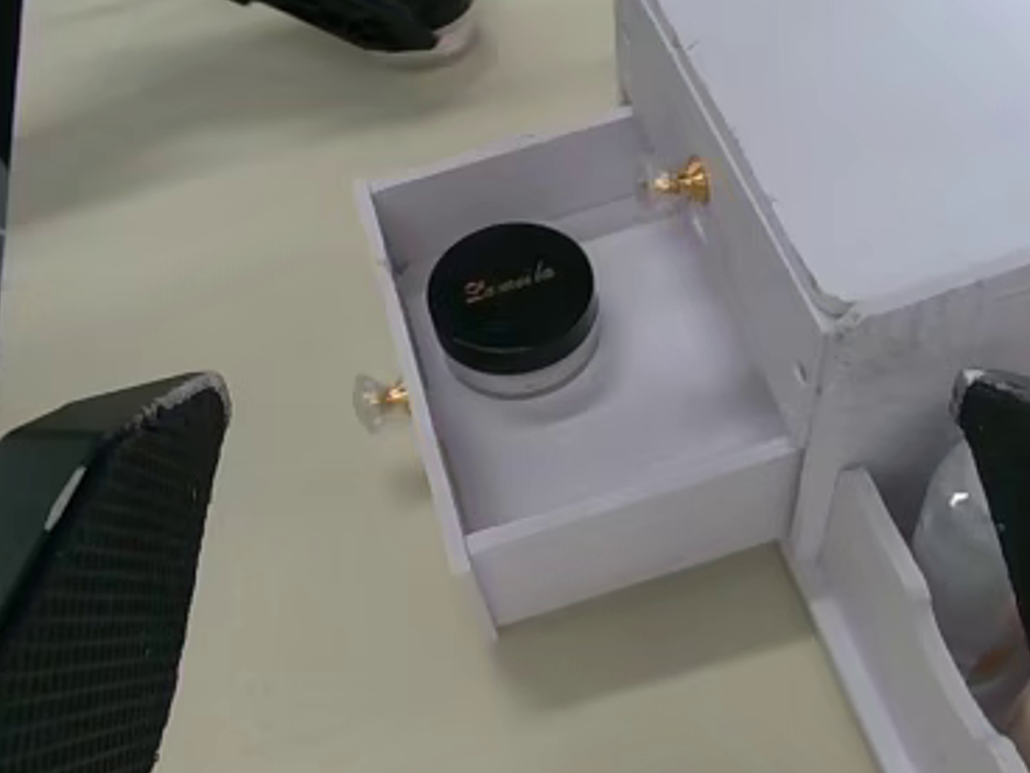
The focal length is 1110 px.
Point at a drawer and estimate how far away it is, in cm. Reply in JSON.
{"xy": [701, 480], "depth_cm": 28.6}
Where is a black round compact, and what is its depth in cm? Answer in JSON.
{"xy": [513, 292], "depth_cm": 34.1}
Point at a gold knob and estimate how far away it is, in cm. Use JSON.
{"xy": [687, 180], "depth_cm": 30.3}
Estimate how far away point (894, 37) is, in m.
0.284
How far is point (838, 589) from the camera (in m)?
0.297
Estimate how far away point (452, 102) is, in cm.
46.7
